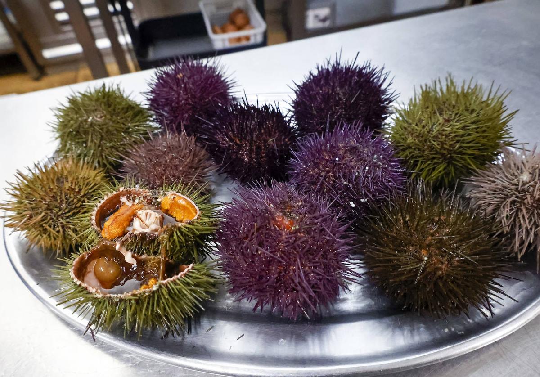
Relative to the camera, the orange sea urchin roe near x=119, y=221 sits at a depth of 10 inches.
The cracked urchin shell near x=139, y=301 is at a depth of 9 inches.
A straight line from the orange sea urchin roe near x=119, y=221 to the cracked urchin shell near x=139, y=301 would be 2 inches long.
Going straight from the point at x=104, y=114 to the point at x=223, y=311 covers 5 inches.
